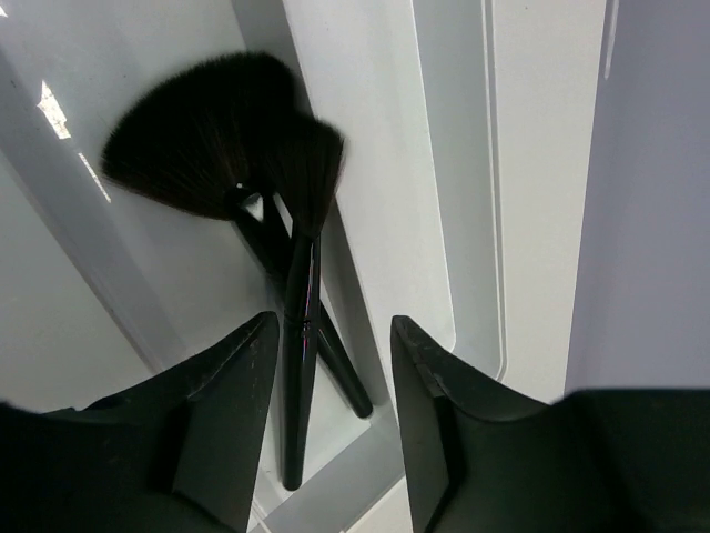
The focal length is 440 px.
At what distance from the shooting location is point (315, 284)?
158 mm

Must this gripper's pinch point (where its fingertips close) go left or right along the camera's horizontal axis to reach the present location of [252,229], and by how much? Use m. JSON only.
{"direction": "left", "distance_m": 0.030}

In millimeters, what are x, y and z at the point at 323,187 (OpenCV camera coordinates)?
(-9, -28, 140)

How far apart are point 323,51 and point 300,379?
12.6cm

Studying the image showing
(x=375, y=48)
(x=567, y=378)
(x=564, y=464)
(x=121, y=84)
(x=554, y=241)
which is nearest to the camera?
(x=564, y=464)

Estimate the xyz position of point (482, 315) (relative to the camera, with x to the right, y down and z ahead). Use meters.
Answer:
(0.077, 0.025, 0.255)

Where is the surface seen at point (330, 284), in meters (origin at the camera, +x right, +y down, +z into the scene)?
(-0.009, 0.005, 0.195)

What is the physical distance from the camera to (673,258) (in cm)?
36.3

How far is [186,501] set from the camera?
0.072m

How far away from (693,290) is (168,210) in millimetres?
414

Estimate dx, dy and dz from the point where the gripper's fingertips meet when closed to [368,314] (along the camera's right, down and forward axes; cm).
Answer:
(1.3, 0.1, 4.1)

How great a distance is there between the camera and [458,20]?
16.9 cm

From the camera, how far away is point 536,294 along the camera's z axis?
1.164ft

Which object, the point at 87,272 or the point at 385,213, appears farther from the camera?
the point at 385,213

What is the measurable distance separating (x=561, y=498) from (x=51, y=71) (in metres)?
0.146

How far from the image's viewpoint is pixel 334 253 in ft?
0.590

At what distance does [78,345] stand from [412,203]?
15.6 centimetres

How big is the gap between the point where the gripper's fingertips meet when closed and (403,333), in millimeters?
33

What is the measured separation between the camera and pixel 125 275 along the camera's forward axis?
0.143 meters

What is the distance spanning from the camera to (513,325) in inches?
13.67

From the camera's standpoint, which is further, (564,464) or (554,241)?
(554,241)

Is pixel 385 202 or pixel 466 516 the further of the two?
pixel 385 202

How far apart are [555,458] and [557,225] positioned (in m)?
0.336

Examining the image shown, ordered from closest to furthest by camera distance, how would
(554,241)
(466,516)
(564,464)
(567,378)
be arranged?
1. (564,464)
2. (466,516)
3. (554,241)
4. (567,378)

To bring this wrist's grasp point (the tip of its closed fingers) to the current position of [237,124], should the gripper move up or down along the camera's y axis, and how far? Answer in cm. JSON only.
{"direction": "up", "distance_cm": 6.5}

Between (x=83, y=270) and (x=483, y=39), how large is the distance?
0.542 ft

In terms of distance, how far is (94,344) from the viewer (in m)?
0.146
